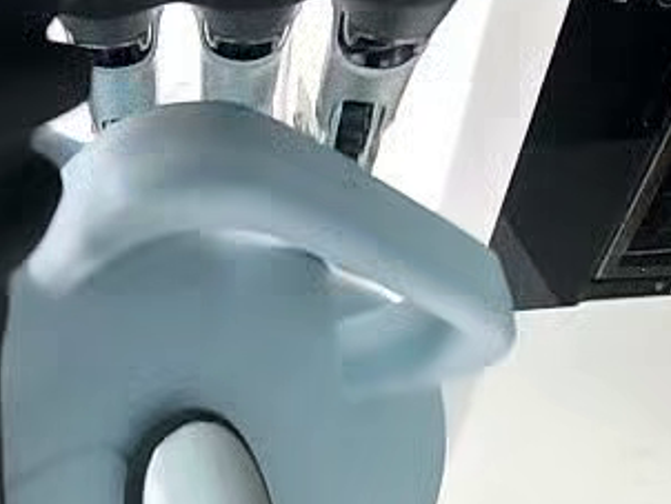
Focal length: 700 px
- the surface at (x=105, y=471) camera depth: 0.103 m
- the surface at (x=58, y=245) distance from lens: 0.096 m
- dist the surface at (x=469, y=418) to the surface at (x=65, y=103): 0.626 m
